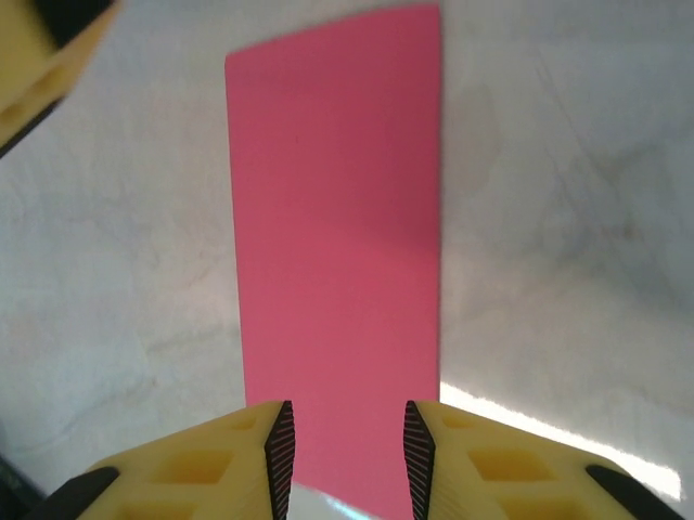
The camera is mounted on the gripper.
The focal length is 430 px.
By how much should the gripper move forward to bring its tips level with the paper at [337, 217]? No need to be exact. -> 9 centimetres from the fingertips.
